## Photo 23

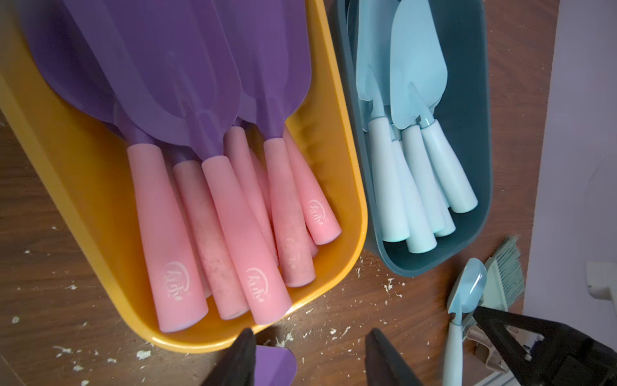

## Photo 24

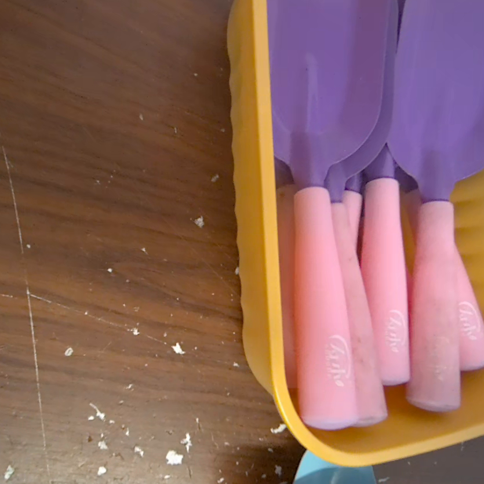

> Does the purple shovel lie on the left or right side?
right
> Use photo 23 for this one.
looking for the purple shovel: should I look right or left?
left
